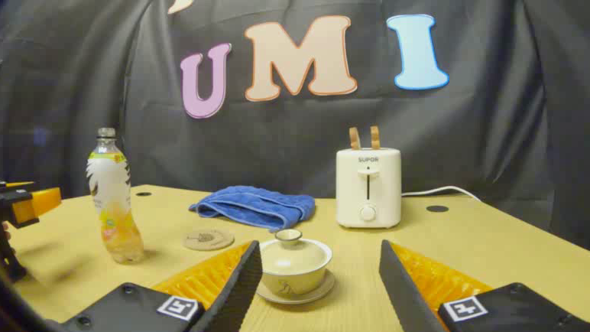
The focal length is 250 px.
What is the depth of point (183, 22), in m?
0.91
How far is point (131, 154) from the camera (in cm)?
92.7
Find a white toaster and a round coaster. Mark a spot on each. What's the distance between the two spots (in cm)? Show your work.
White toaster: pixel (369, 166), depth ~ 47.2 cm
Round coaster: pixel (206, 239), depth ~ 38.6 cm
Offset across the image ~ 34.1 cm
Depth offset = 47.2 - 38.6 = 8.6 cm
Total distance = sqrt(offset across the image**2 + depth offset**2) = sqrt(34.1**2 + 8.6**2) = 35.2 cm
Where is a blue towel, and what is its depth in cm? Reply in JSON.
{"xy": [270, 210], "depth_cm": 50.6}
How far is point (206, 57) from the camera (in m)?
0.88
